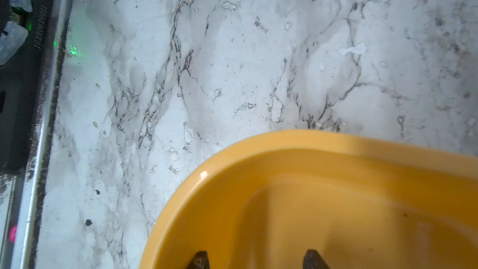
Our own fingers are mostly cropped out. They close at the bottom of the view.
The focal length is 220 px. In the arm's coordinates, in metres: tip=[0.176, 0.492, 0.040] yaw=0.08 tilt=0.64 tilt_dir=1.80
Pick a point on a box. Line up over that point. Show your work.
Box: at (342, 145)
Spot straight below the gripper: (257, 245)
Gap right in the picture: about 0.031 m
Gap up in the picture: about 0.044 m
Picture right, in the arm's axes = (cos(yaw), sin(yaw)) = (cos(0.08), sin(0.08)) = (0.997, 0.080)
Picture up, in the arm's axes = (-sin(yaw), cos(yaw)) = (-0.080, 0.997)
Move = gap right * picture right + gap up * picture up = 0.031 * (0.997, 0.080) + 0.044 * (-0.080, 0.997) = (0.027, 0.046) m
New position = tip + move = (0.176, 0.492) + (0.027, 0.046) = (0.203, 0.538) m
Distance to move = sqrt(0.027^2 + 0.046^2) = 0.053 m
Already lined up (within 0.02 m)? 0.053 >= 0.02, so no
